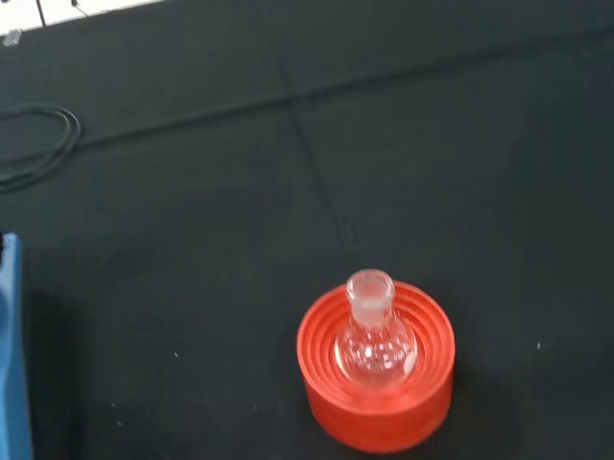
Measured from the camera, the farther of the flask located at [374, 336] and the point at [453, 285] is the point at [453, 285].
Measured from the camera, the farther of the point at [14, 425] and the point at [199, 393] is the point at [199, 393].
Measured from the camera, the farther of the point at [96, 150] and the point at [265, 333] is the point at [96, 150].
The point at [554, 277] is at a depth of 43.0 centimetres.
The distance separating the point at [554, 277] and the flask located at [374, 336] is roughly 17.2 centimetres.
